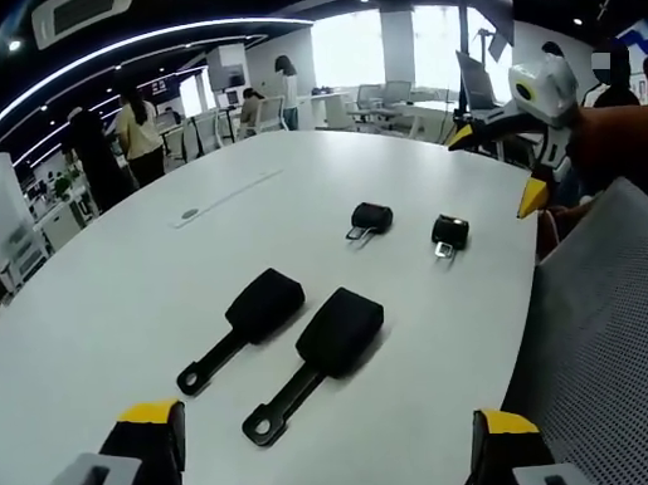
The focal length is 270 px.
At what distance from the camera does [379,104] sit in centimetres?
383.9

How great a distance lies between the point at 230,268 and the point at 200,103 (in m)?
6.121

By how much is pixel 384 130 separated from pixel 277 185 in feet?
11.821

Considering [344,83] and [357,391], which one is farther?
[344,83]

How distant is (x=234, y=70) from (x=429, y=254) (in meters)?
5.934

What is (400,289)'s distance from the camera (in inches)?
11.57

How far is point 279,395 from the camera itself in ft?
0.657

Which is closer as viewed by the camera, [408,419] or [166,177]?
[408,419]

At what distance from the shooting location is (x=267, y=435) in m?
0.171

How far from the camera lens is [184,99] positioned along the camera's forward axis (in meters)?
4.641

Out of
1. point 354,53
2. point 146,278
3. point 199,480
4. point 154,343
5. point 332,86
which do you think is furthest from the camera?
point 332,86

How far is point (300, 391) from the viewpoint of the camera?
0.670 ft

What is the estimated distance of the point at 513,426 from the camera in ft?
0.209

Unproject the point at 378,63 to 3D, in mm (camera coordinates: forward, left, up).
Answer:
(3841, -915, 3174)

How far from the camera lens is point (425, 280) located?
0.301 metres

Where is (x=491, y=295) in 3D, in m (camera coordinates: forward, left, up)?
(0.270, -0.201, -0.058)

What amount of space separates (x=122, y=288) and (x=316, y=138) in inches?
30.87

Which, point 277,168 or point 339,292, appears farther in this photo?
point 277,168

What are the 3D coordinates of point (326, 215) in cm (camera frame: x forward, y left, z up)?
(44.3, -0.4, 4.5)

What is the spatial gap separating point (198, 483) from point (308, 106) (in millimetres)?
4528

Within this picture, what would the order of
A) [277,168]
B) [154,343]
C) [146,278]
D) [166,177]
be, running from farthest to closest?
[166,177]
[277,168]
[146,278]
[154,343]

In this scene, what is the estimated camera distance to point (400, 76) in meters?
3.770

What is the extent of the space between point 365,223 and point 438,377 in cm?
23.9
